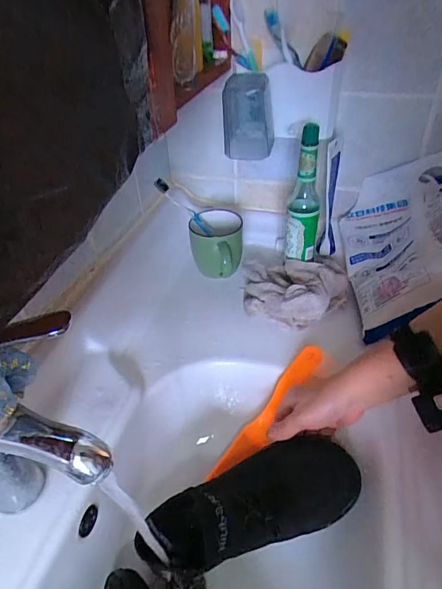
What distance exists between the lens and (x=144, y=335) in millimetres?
577

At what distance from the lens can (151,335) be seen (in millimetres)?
579

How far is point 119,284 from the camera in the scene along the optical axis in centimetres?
60.7

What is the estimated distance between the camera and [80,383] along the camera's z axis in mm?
501

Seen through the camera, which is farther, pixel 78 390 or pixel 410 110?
pixel 410 110

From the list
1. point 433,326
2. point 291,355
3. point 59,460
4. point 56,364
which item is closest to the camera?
point 59,460

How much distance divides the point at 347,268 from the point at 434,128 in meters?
0.244

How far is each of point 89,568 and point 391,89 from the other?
716 mm

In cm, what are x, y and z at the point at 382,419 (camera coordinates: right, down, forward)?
(18.7, 14.5, 47.6)

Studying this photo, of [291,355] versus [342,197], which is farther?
[342,197]

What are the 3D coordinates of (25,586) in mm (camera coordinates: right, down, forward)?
(-167, 250, 352)

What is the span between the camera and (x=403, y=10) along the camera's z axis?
0.536 meters

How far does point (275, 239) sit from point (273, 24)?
334mm

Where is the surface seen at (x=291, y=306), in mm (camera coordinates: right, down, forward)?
(95, 17, 560)

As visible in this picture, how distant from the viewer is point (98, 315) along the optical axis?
562 mm

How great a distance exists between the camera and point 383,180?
2.218 ft

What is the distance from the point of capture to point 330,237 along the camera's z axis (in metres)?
0.696

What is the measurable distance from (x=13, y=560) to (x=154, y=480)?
7.65 inches

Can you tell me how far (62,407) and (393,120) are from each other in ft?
2.026

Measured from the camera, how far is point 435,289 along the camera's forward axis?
50.8cm

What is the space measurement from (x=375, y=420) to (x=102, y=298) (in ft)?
1.275

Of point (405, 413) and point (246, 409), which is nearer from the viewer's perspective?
point (405, 413)

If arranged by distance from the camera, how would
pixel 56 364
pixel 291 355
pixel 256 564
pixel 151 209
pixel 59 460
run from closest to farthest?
1. pixel 59 460
2. pixel 256 564
3. pixel 56 364
4. pixel 291 355
5. pixel 151 209
